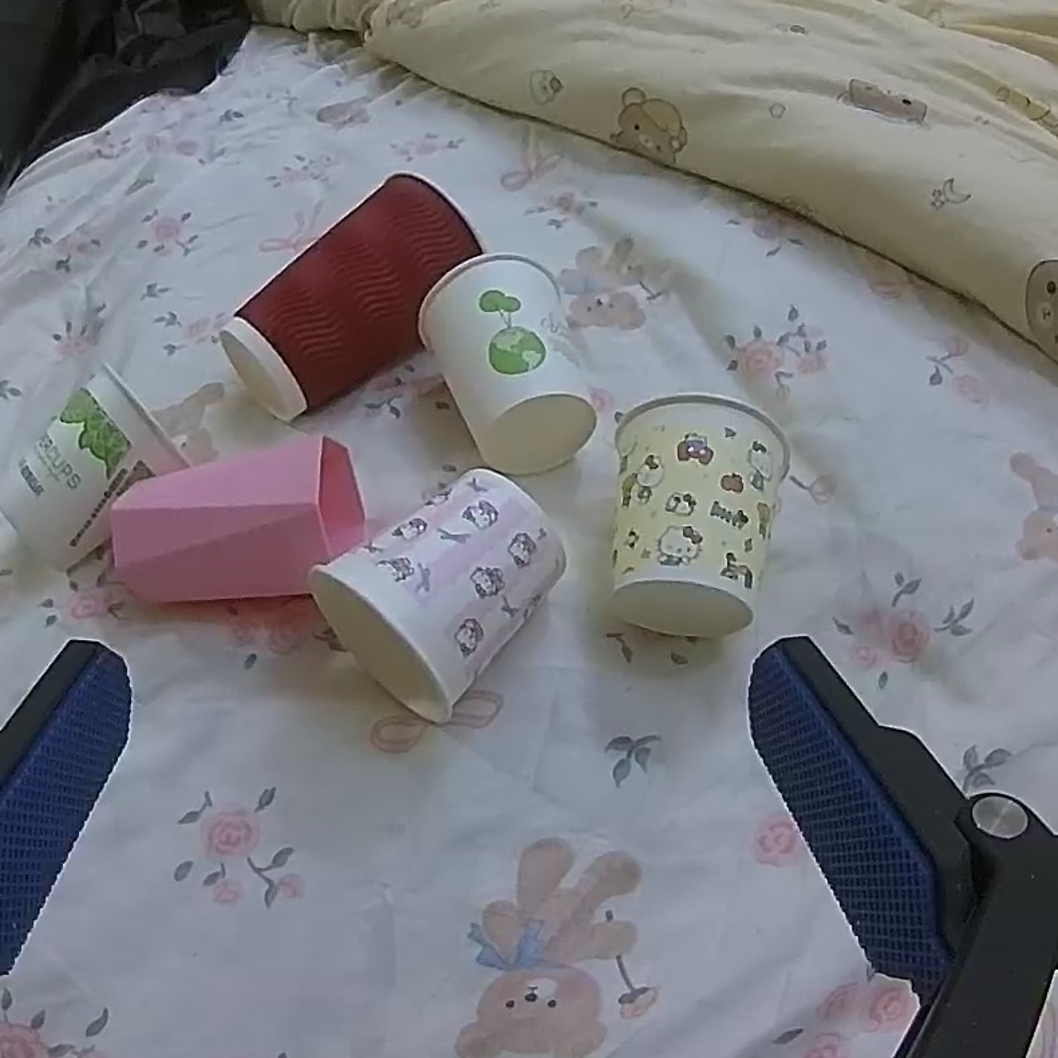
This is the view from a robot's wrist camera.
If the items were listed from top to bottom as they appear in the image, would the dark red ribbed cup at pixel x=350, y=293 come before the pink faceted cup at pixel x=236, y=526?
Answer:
Yes.
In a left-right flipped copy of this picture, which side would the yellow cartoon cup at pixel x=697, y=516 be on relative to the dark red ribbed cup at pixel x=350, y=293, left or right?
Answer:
Left.
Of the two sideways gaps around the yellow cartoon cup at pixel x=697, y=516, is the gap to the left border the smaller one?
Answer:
No.
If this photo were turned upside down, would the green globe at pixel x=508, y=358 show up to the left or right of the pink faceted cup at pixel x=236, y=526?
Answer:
Left.
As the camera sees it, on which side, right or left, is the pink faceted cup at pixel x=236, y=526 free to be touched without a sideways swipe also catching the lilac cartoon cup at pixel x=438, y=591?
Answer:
Left.
